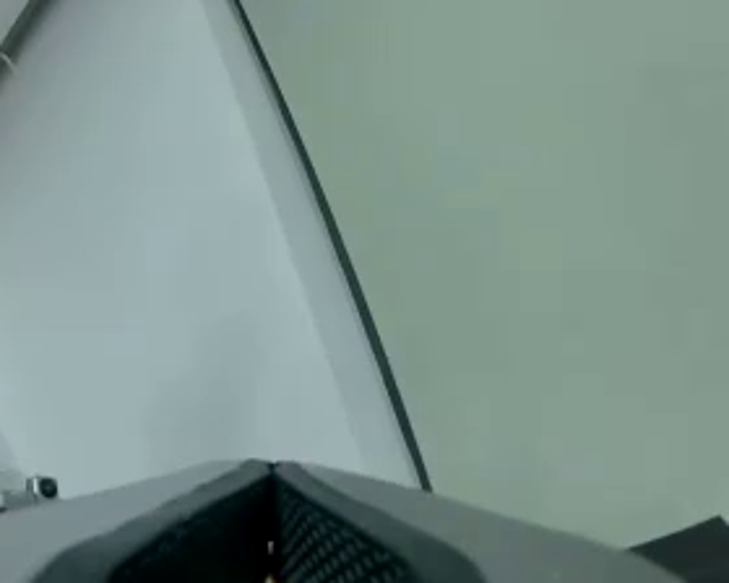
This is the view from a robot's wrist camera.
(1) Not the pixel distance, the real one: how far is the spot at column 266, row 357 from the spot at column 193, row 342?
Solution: The distance is about 18.4 centimeters.
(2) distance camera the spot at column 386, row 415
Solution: The camera is 77.2 centimeters from the spot at column 386, row 415.
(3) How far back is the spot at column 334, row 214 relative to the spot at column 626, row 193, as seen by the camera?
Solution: Roughly 17.1 centimeters.
